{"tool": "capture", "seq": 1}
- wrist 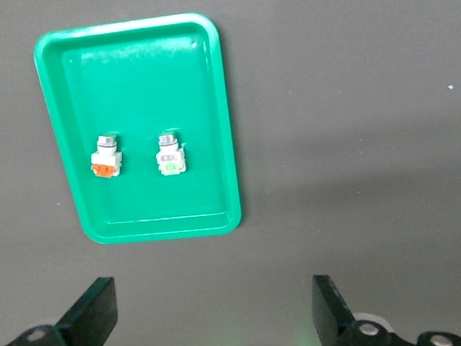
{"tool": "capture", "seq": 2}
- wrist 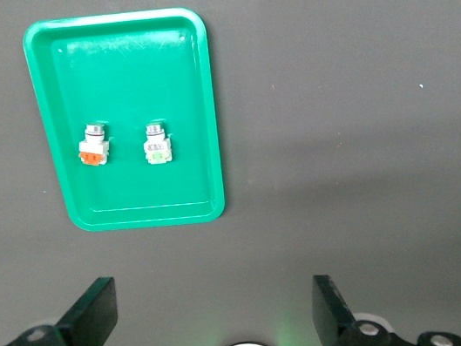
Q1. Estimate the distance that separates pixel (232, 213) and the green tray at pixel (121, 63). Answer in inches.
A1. ~11.9 inches

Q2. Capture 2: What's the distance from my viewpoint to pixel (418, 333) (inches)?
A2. ~26.4 inches

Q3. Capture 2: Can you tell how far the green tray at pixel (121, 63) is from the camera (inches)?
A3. ~20.3 inches

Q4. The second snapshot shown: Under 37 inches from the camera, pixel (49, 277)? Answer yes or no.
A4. yes

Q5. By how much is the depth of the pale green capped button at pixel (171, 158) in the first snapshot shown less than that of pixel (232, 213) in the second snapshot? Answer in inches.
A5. 3.3 inches

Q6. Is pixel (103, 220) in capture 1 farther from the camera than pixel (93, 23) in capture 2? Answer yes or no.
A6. yes

